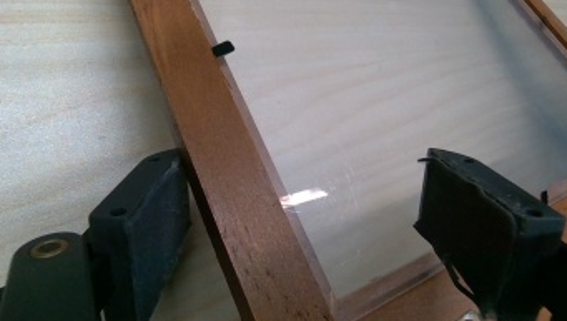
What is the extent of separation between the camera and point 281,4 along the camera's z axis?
166 mm

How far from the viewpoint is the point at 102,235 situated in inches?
2.45

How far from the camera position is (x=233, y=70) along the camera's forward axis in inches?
5.59

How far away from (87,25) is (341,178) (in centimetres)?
10.9

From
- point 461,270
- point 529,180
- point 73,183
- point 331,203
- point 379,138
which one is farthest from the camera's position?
point 529,180

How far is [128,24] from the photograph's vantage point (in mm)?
128

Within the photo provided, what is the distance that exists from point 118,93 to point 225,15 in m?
0.058

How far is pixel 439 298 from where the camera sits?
84 mm

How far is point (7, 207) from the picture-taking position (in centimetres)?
9.5

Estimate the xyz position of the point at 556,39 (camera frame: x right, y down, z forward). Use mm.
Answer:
(165, -74, 219)

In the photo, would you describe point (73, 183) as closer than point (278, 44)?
Yes

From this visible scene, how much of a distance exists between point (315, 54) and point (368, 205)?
0.072m

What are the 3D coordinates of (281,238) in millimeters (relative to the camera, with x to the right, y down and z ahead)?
(0, 16, 76)

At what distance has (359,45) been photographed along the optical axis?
7.19 inches

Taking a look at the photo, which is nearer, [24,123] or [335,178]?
[24,123]

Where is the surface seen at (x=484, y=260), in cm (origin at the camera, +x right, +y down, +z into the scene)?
(4.1, 2.0, 7.5)

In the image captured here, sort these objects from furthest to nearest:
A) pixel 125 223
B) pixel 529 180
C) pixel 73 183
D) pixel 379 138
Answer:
pixel 529 180
pixel 379 138
pixel 73 183
pixel 125 223

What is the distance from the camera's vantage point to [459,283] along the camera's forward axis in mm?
87

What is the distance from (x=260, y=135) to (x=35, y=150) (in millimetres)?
73

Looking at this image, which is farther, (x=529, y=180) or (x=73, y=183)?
(x=529, y=180)

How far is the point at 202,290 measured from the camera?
111 mm

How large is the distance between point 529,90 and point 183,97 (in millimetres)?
257
